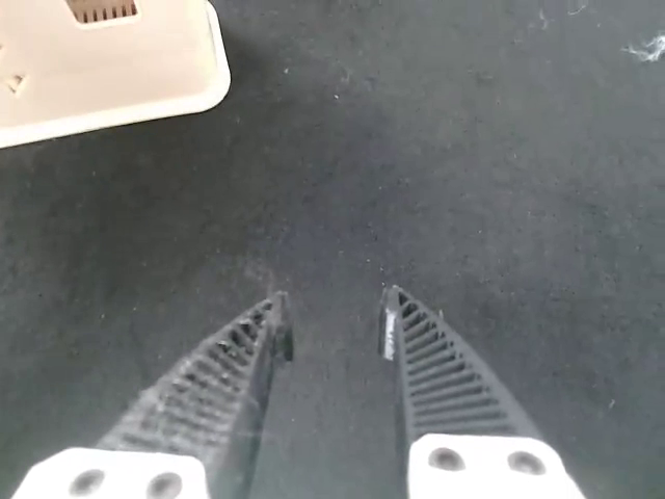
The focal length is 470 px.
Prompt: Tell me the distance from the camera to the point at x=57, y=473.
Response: 2.9 in

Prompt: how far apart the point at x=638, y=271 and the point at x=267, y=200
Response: 6.7 in

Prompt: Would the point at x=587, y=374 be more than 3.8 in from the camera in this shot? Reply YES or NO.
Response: YES

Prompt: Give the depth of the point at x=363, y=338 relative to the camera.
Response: 7.8 in

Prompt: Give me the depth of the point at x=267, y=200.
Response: 8.5 in

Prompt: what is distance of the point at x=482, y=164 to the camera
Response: 8.9 in

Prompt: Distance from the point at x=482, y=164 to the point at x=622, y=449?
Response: 5.2 in

